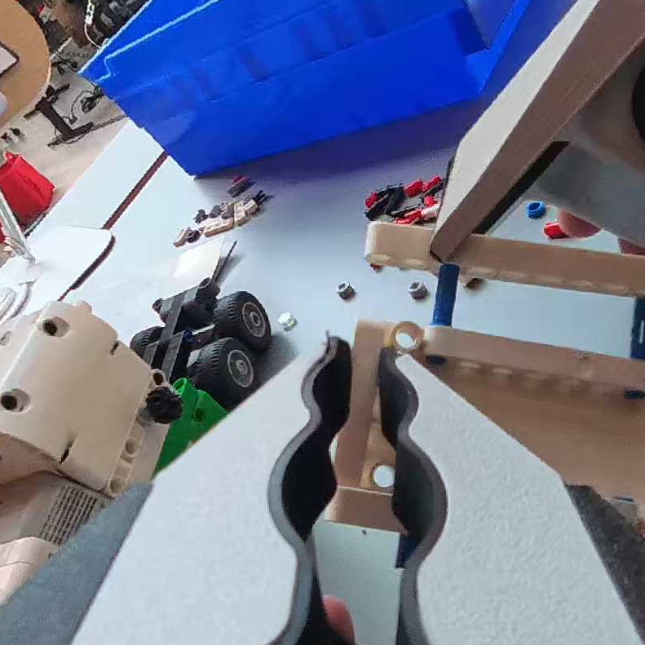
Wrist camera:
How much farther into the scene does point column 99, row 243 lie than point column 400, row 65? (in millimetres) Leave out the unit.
173

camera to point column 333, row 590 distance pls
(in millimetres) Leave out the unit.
206

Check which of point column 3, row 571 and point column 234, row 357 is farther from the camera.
point column 234, row 357

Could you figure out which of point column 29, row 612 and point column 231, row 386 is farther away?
point column 231, row 386

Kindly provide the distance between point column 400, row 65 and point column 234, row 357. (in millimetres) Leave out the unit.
203

